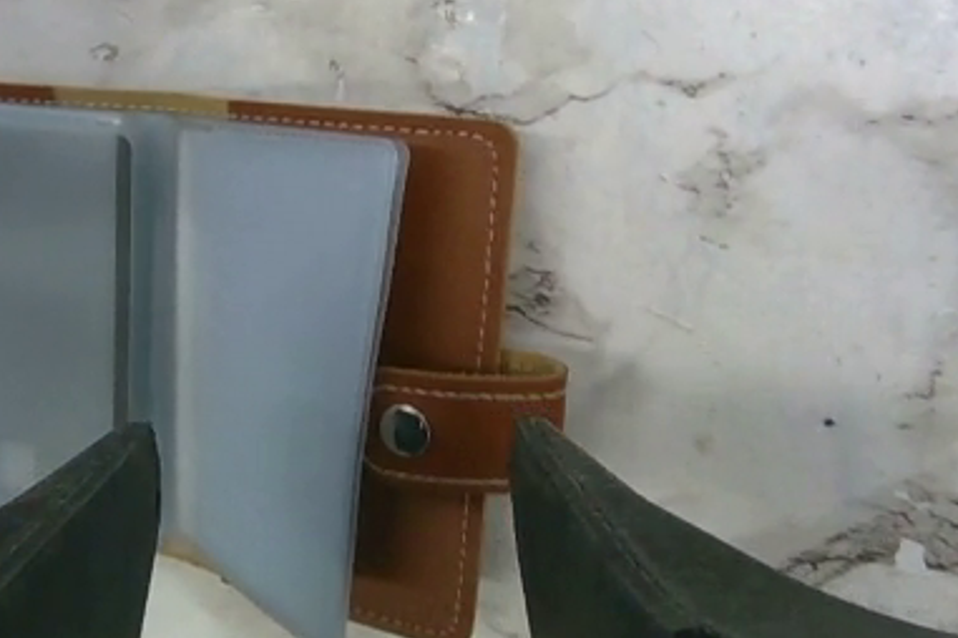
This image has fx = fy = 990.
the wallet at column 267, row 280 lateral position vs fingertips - 1.4 cm left
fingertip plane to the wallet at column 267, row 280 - 4.8 cm
